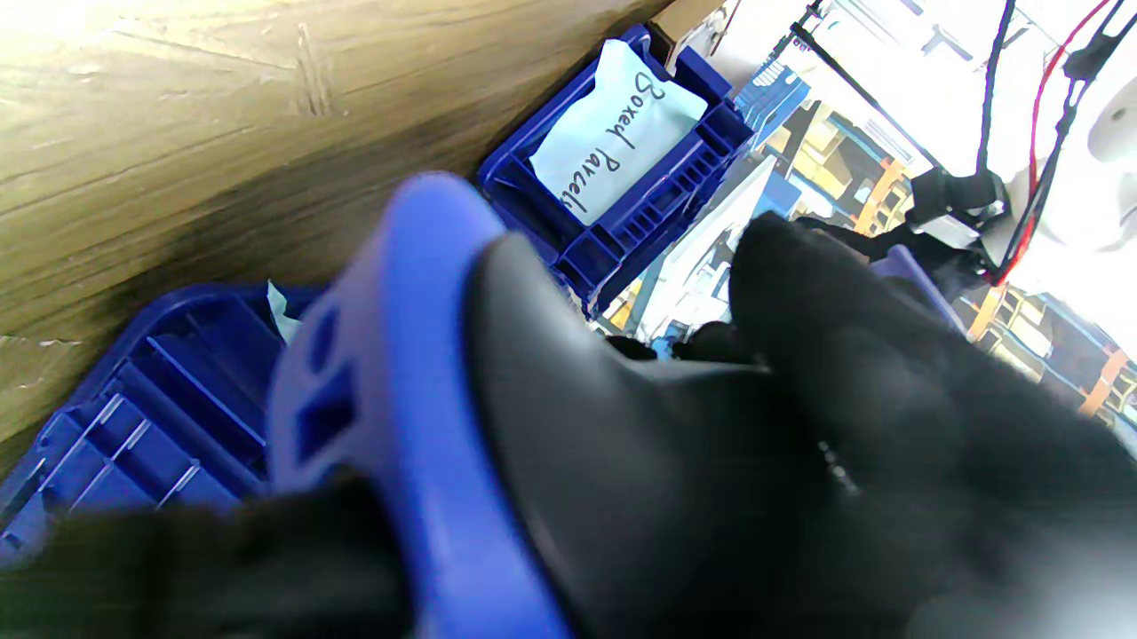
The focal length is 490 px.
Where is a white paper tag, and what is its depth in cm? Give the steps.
Position in the image: (614, 134)
Endpoints: (562, 203), (655, 76)
Size in the image = √((655 − 562)² + (203 − 76)²) = 157 px
True size ≈ 12.8 cm
Distance = focal length × true size / size in the image = 490 × 12.8 / 157 = 39.9 cm
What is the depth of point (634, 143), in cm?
39.7
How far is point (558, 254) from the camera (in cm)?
38.4
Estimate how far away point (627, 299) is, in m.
0.714
